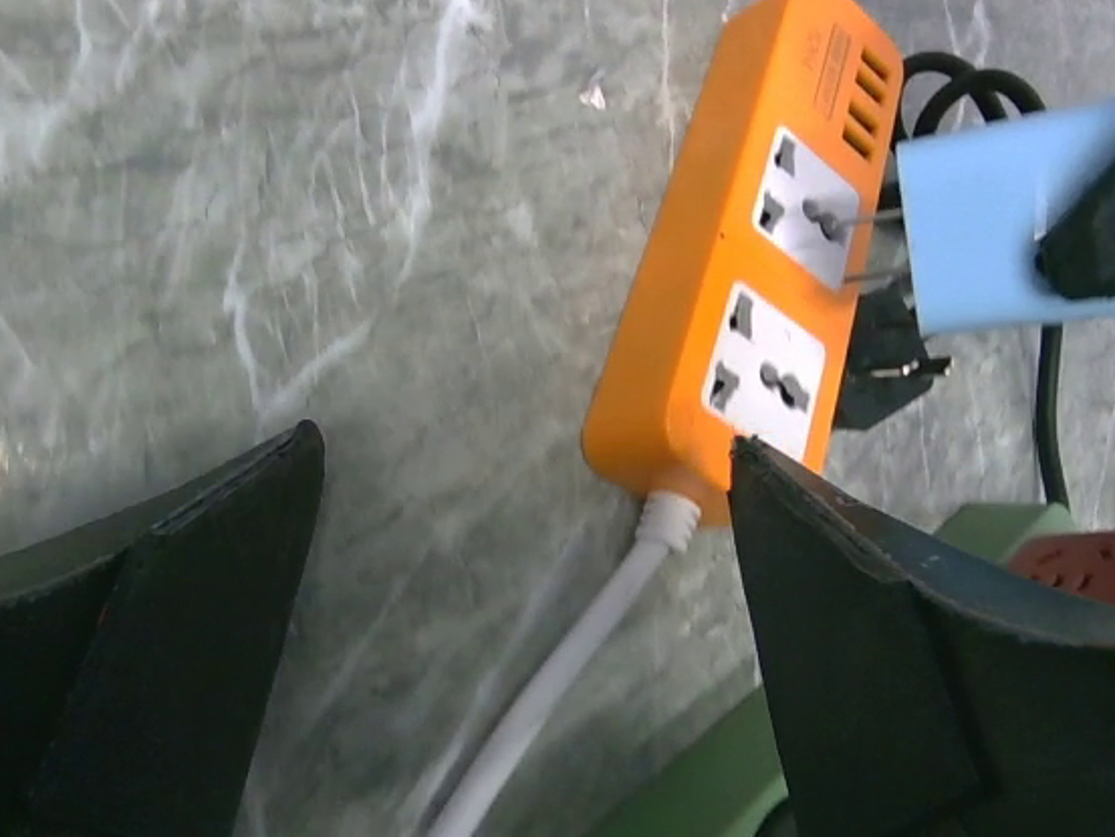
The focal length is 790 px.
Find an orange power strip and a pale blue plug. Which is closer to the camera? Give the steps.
Orange power strip: at (728, 347), depth ≈ 18.0 cm
Pale blue plug: at (984, 190), depth ≈ 15.7 cm
Compare the depths: 15.7 < 18.0
Closer to the camera: pale blue plug
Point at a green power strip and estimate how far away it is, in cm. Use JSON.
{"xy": [724, 785], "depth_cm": 17.2}
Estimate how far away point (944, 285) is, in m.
0.162
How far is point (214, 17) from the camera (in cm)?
16.1
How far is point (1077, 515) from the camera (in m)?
0.312
